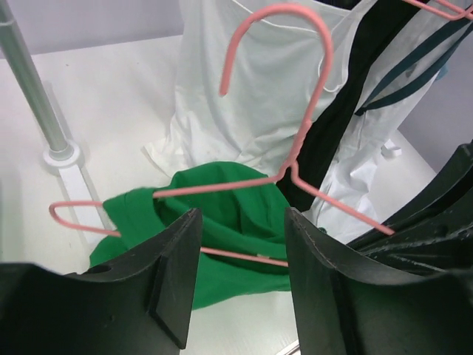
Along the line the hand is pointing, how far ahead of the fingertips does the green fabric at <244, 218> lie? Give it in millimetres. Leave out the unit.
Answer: 156
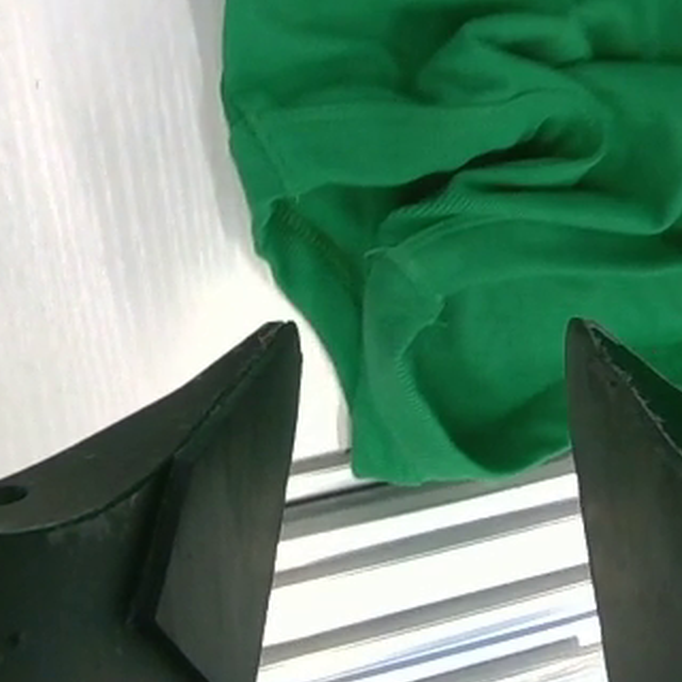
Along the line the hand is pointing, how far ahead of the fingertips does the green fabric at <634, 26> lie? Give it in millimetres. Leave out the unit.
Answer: 145
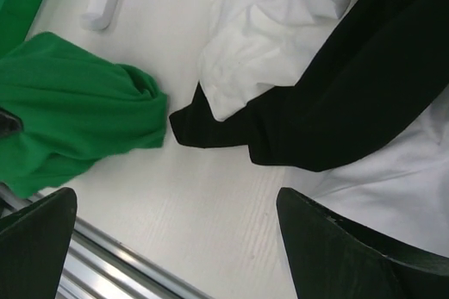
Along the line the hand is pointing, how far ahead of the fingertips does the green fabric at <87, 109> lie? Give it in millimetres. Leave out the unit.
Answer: 152
